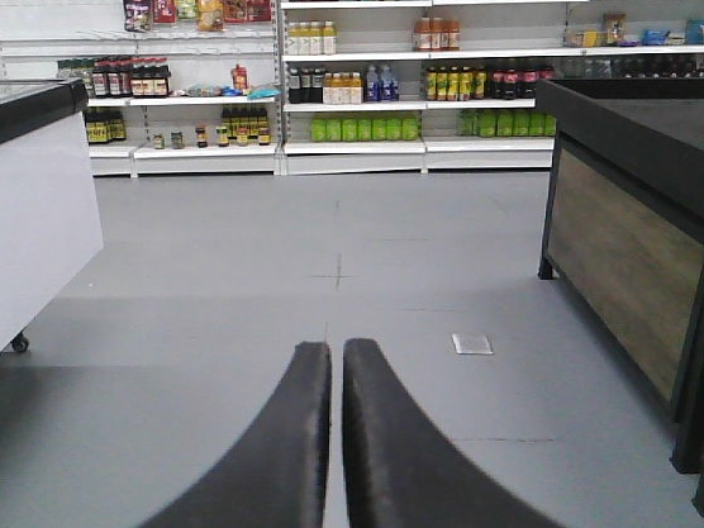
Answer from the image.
- Estimate how far from the lens the spot at pixel [189, 232] is. Answer in meters. Round it.
- That's 3.0 m.
- Estimate how far from the lens the dark wood-panelled display stand at [637, 252] is. Answer in meters. Round it.
- That's 1.6 m.
- Estimate how far from the lens the spot at pixel [391, 179] is. Answer in meters. Round it.
- That's 3.8 m.
- Estimate how far from the lens the spot at pixel [312, 303] is. Answer in meters. Round it.
- That's 2.3 m.
